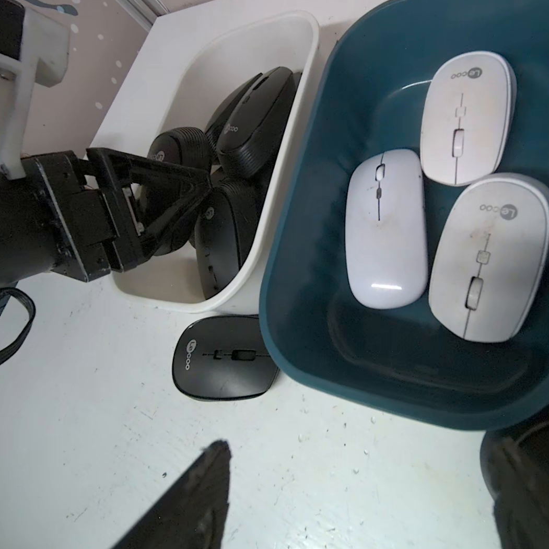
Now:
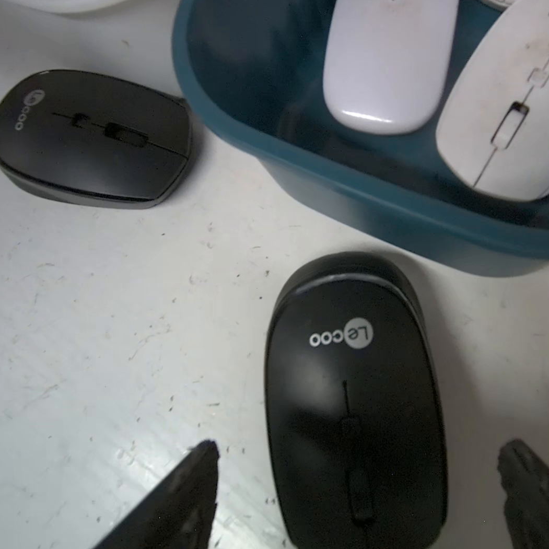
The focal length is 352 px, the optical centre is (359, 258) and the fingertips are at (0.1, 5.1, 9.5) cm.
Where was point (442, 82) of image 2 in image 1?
[425, 265]
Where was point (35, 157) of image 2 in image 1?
[199, 383]
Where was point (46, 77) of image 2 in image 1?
[194, 328]
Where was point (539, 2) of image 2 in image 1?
[472, 198]
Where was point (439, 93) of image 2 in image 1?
[426, 270]
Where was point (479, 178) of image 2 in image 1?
[465, 332]
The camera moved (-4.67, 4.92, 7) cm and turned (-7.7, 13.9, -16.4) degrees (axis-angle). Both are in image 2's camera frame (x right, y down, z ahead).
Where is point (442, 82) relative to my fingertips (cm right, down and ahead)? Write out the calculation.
Match in image 1: (425, 265)
Lens distortion: small, but non-square pixels can throw off triangulation
Estimated depth ≈ 15.2 cm
Right of the camera ≈ 3.6 cm
Down from the camera ≈ -7.1 cm
From the fingertips = (right, down, depth) - fingertips = (3.6, -7.1, 15.2) - (0.1, 5.1, 9.5) = (3.5, -12.2, 5.7) cm
Between the fingers? no
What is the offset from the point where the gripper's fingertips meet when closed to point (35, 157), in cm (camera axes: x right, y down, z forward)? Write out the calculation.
Match in image 1: (199, 383)
Lens distortion: small, but non-square pixels can throw off triangulation
Estimated depth ≈ 15.2 cm
Right of the camera ≈ -14.1 cm
Down from the camera ≈ -4.1 cm
From the fingertips = (right, down, depth) - fingertips = (-14.1, -4.1, 15.2) - (0.1, 5.1, 9.5) = (-14.2, -9.2, 5.7) cm
Between the fingers? no
